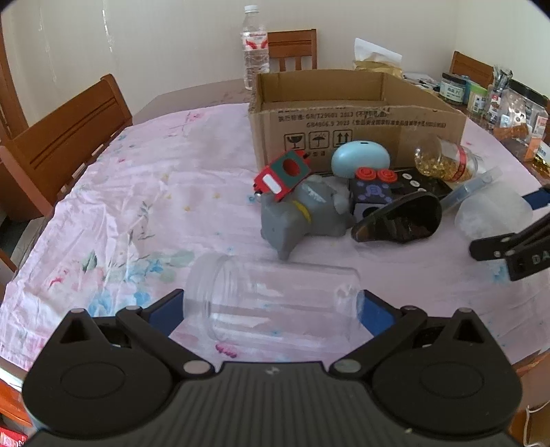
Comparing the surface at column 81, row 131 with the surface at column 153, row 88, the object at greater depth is the surface at column 153, row 88.
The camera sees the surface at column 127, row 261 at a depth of 20 cm.
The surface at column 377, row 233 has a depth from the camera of 18 cm.
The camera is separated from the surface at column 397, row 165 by 26 cm.
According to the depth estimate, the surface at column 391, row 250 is 19 cm from the camera.
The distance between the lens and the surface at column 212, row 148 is 33 cm.
